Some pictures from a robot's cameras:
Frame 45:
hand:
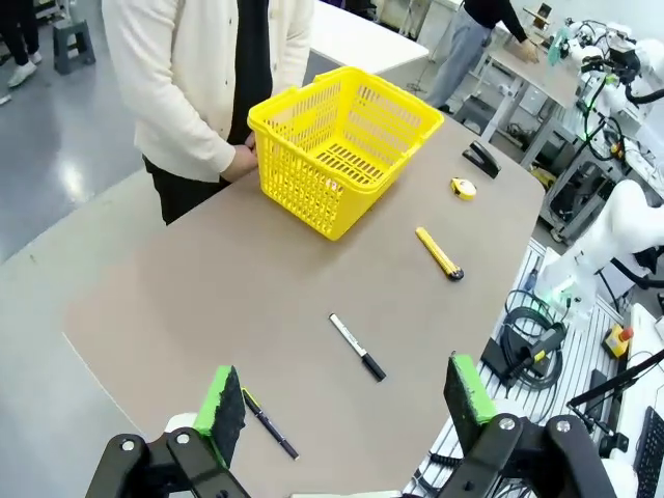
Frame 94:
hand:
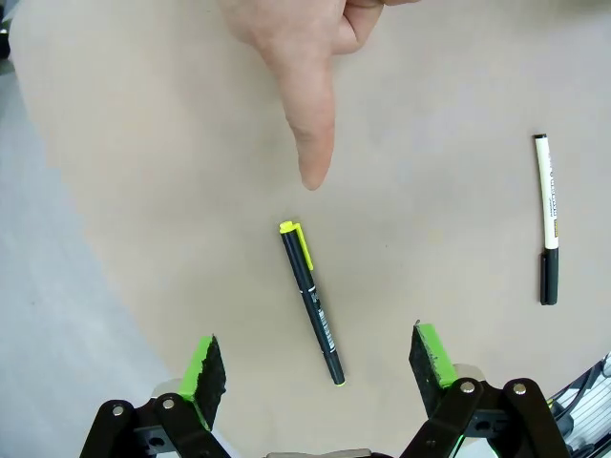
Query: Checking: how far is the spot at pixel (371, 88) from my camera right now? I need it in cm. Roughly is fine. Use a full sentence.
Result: In camera coordinates, the spot at pixel (371, 88) has a depth of 21cm.
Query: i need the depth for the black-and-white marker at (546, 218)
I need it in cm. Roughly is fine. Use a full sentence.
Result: The camera sees the black-and-white marker at (546, 218) at a depth of 22cm.
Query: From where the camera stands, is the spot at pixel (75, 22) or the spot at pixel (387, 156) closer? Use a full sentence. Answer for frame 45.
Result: The spot at pixel (75, 22) and the spot at pixel (387, 156) differ in depth, and the closer of them is the spot at pixel (387, 156).
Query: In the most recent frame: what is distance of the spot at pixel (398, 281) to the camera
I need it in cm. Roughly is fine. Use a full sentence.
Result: The distance between the lens and the spot at pixel (398, 281) is 24cm.
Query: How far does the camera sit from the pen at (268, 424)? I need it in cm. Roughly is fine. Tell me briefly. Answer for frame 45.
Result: The pen at (268, 424) sits 49cm from the camera.
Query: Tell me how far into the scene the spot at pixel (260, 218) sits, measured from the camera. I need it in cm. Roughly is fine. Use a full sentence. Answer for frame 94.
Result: The spot at pixel (260, 218) appears at a camera distance of 23cm.
